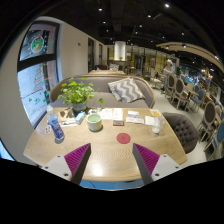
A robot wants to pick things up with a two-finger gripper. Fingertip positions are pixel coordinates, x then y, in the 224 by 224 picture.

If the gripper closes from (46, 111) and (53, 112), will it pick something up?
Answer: Yes

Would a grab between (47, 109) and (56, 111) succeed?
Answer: Yes

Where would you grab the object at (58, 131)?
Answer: [[45, 111], [55, 111]]

